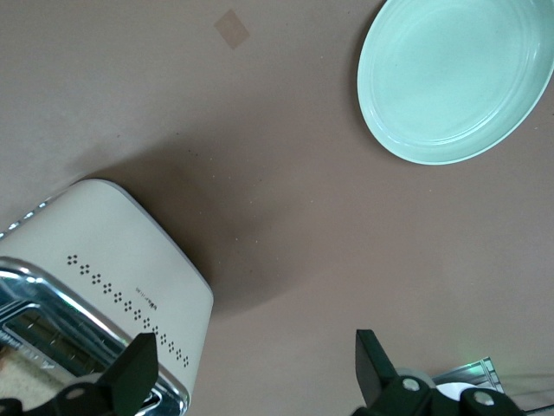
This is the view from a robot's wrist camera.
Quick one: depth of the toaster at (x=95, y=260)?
Roughly 12.3 inches.

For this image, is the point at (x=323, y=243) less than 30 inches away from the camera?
Yep.

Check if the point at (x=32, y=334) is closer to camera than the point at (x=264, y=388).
Yep.

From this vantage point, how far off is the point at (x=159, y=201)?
That's 16.9 inches.

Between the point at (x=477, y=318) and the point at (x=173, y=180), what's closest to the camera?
The point at (x=173, y=180) sits closer.

